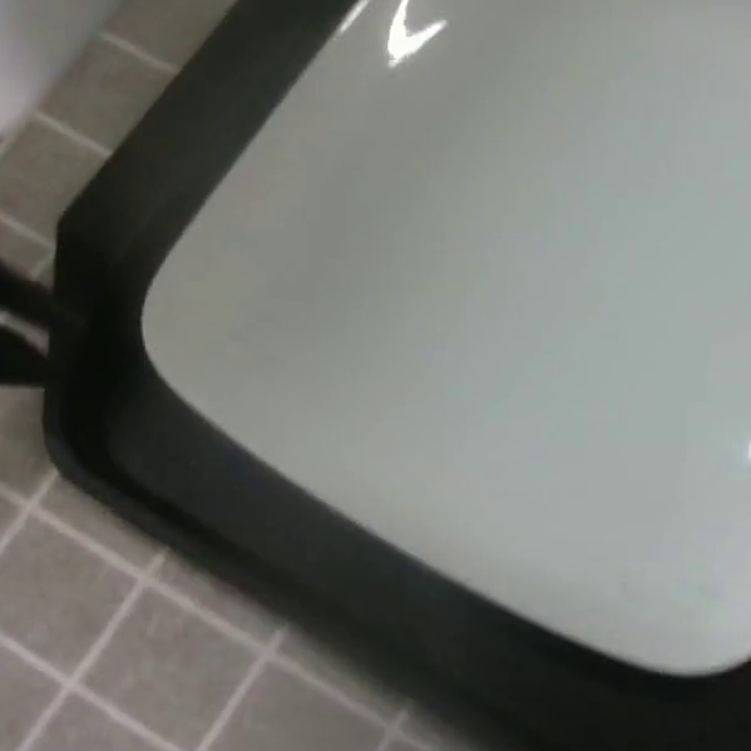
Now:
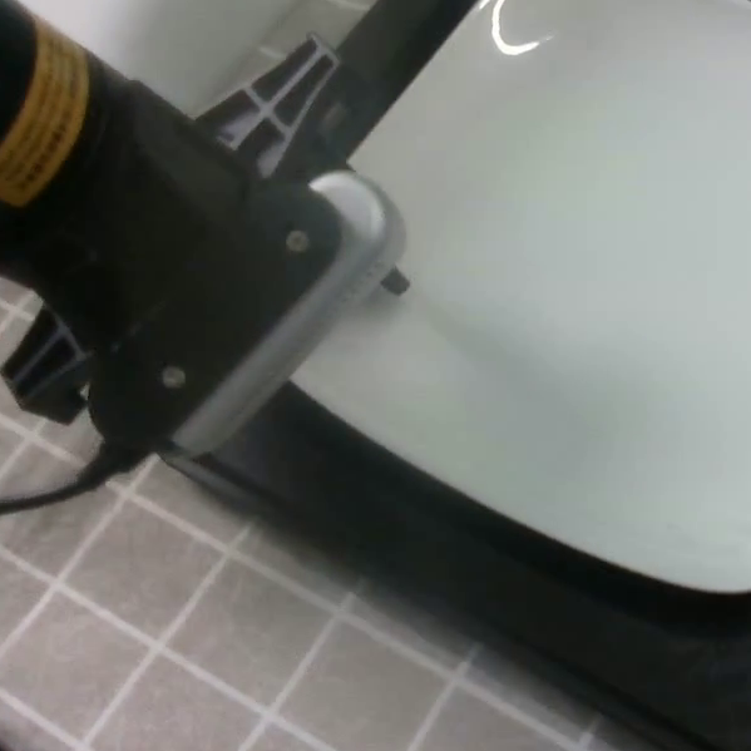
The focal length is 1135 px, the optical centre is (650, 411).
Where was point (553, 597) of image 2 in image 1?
[499, 646]
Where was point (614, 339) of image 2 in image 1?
[573, 349]
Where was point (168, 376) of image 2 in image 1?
moved
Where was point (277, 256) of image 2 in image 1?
moved
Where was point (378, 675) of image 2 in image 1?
[309, 725]
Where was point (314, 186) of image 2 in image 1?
moved
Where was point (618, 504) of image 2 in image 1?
[572, 544]
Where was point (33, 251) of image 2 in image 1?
moved
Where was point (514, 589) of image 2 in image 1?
[457, 636]
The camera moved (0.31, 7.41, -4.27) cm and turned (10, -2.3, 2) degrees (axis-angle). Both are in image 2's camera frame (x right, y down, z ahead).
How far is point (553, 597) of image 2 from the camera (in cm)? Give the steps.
Same point in image 1: (499, 646)
Lens distortion: small
Without the rotation = (499, 646) rotated by (-10, 2.3, -2) degrees = (551, 866)
Shift in y = 866 - 597 = 269 px
Pixels from centre = 866 - 411 = 455 px
Depth = (focal length · move down - pixels from centre · move ahead) / shift = (1135 · 7.41 - 455 · (-4.27)) / 269 = (8410.35 - (-1942.85)) / 269 = 10353.2 / 269 = 38.5 cm
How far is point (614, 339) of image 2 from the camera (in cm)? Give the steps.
Same point in image 1: (573, 349)
Lens distortion: small
Without the rotation = (573, 349) rotated by (-10, 2.3, -2) degrees = (620, 550)
Shift in y = 550 - 339 = 211 px
Pixels from centre = 550 - 411 = 139 px
Depth = (focal length · move down - pixels from centre · move ahead) / shift = (1135 · 7.41 - 139 · (-4.27)) / 211 = (8410.35 - (-593.53)) / 211 = 9003.88 / 211 = 42.7 cm
